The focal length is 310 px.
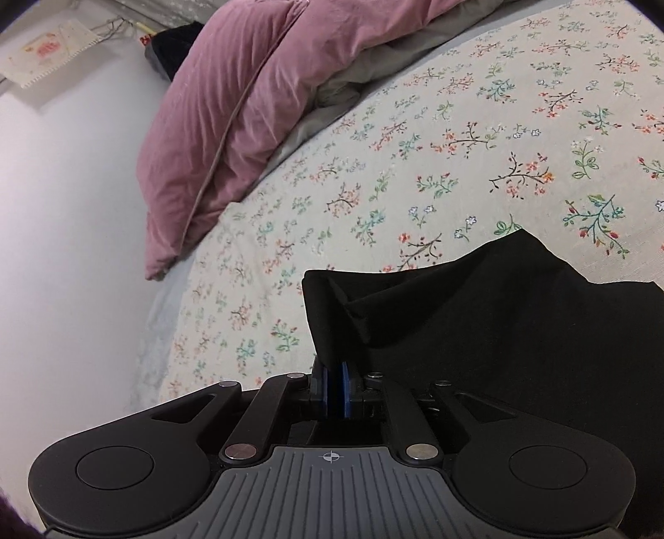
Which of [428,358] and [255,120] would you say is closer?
[428,358]

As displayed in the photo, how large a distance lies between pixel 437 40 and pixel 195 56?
526 mm

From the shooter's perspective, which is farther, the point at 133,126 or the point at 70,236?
the point at 133,126

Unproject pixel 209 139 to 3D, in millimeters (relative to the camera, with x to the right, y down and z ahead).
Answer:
(-268, -319, 577)

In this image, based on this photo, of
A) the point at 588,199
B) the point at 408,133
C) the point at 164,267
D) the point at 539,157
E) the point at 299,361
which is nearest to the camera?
the point at 588,199

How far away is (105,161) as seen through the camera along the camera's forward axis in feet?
4.012

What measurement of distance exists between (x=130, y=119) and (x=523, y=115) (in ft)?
6.575

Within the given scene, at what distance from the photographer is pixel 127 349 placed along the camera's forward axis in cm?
110.5

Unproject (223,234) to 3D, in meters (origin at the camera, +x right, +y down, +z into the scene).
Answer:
(-0.236, -0.116, 0.627)

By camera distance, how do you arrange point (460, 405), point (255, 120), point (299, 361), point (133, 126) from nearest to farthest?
point (460, 405) → point (299, 361) → point (255, 120) → point (133, 126)

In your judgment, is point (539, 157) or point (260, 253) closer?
point (539, 157)

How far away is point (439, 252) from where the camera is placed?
0.229 m

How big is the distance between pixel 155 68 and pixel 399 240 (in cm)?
238.8

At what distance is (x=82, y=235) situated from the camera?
3.517ft

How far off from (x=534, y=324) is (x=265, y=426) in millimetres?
126

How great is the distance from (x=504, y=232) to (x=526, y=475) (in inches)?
7.44

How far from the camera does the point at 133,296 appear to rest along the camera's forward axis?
118.2 centimetres

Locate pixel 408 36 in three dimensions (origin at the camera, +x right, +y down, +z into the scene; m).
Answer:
(0.124, -0.421, 0.383)

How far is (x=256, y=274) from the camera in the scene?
0.434 metres

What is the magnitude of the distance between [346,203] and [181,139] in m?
0.483

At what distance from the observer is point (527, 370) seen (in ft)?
0.392

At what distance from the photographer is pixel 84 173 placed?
112.6cm

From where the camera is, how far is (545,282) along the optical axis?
13.2 cm
